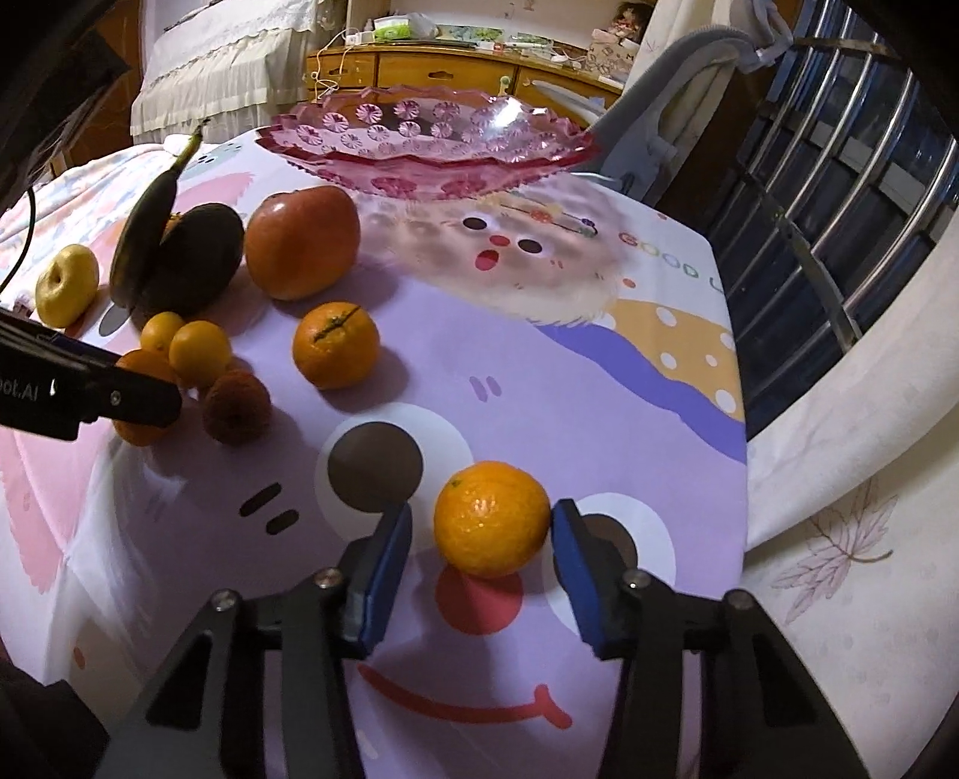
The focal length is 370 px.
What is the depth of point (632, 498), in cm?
15.1
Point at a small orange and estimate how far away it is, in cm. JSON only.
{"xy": [492, 519], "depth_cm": 10.6}
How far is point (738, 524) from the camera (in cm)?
15.1
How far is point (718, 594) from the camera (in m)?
0.131
